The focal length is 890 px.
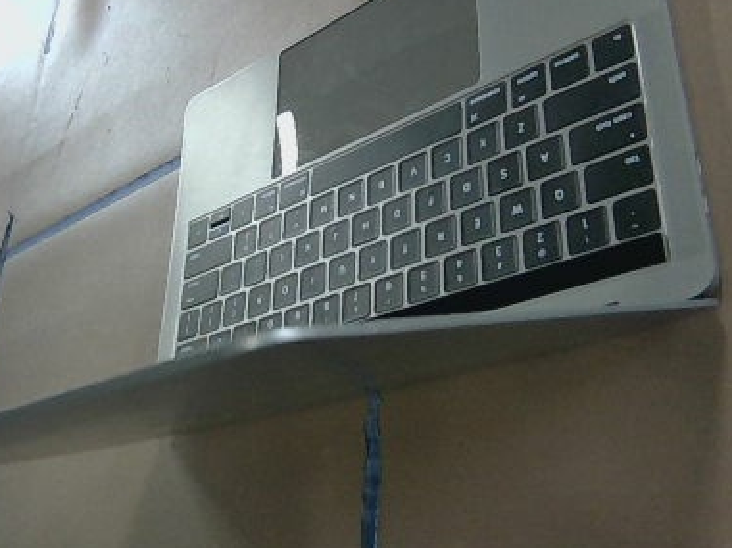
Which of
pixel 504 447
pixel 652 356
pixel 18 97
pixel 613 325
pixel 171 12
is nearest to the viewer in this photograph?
pixel 613 325

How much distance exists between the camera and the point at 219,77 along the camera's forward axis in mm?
568

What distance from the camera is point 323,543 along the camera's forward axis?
1.255 ft

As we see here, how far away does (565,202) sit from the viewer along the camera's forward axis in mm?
345

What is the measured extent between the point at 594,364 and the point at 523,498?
0.178 ft

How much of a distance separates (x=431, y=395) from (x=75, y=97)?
47.4cm

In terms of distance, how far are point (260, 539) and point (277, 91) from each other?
24.4 centimetres

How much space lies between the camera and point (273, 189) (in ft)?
1.56

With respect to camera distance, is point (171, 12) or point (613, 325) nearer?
point (613, 325)

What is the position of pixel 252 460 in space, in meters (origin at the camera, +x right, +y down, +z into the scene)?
(-0.054, 0.089, 0.428)

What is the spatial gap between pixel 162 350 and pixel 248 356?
1.115 feet

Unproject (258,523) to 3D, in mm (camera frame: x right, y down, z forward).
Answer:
(-49, 114, 412)

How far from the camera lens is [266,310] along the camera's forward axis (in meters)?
0.45

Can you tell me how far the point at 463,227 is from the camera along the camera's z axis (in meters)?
0.38

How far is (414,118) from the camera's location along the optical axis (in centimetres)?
41.9

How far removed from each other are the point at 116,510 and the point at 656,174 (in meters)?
0.34

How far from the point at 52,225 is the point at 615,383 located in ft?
1.56

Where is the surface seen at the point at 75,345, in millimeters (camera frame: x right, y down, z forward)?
(-190, 47, 577)

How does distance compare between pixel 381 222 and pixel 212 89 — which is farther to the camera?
pixel 212 89

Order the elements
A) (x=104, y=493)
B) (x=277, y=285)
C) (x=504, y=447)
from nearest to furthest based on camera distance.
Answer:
(x=504, y=447), (x=277, y=285), (x=104, y=493)

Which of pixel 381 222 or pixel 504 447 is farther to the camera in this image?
pixel 381 222

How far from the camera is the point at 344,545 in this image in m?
0.38

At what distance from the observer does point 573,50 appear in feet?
1.20
